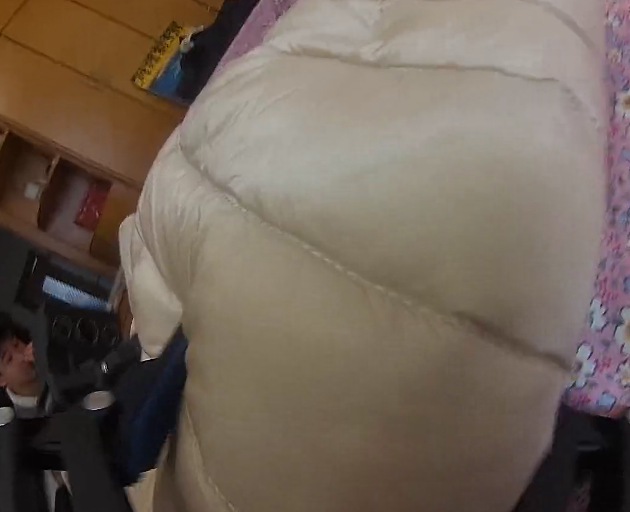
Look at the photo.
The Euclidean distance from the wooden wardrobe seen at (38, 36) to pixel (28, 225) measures 1.02 m.
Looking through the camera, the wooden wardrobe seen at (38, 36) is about 1.29 m away.
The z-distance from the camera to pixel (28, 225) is 1.54 m.
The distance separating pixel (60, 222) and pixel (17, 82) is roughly 0.80 m.
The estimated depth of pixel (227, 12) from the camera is 1.41 m.
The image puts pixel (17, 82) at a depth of 1.27 m.
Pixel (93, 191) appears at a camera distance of 1.75 m.
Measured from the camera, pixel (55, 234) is 1.66 m away.
